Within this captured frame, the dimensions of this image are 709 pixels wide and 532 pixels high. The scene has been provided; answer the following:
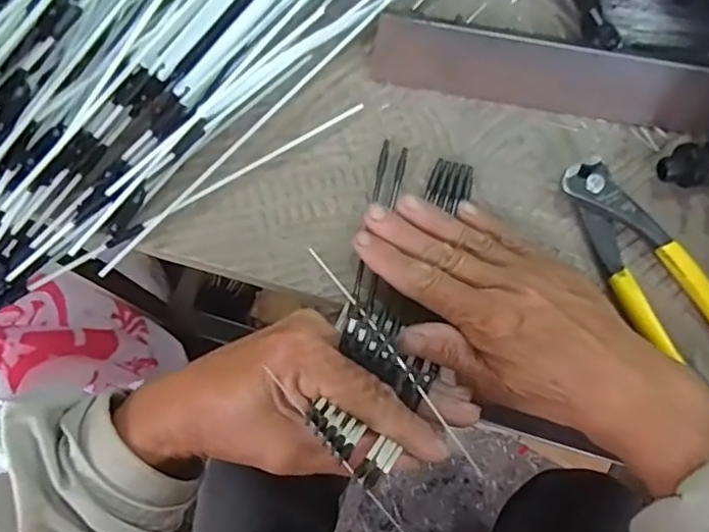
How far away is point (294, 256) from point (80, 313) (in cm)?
62.5

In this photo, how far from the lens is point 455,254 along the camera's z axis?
307mm

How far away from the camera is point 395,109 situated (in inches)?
14.16

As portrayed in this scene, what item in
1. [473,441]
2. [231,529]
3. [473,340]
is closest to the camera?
[473,340]

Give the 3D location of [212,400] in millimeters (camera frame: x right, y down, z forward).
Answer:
(-59, 57, 261)

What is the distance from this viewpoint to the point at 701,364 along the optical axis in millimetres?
310

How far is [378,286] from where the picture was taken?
0.325 meters

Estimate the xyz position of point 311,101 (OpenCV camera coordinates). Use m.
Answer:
(-0.024, -0.093, 0.360)

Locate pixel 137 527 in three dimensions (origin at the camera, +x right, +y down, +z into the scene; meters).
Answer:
(-0.096, 0.116, 0.274)

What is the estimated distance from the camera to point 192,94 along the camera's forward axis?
0.326 m

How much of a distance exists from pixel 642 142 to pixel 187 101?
25.1cm

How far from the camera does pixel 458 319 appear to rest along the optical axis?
29.2 centimetres

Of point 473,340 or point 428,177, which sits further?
point 428,177

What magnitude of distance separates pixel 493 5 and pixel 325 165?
14.7 cm

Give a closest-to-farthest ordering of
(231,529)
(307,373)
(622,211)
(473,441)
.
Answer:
(307,373) → (622,211) → (231,529) → (473,441)

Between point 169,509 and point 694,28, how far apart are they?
0.390 meters

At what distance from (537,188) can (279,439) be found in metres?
0.196

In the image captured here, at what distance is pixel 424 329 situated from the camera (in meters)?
0.292

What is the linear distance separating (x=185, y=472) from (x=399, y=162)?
194 mm

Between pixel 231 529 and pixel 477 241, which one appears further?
pixel 231 529

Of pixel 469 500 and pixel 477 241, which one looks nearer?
pixel 477 241

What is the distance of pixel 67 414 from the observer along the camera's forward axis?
289 mm

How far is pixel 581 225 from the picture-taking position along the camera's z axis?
0.334 metres
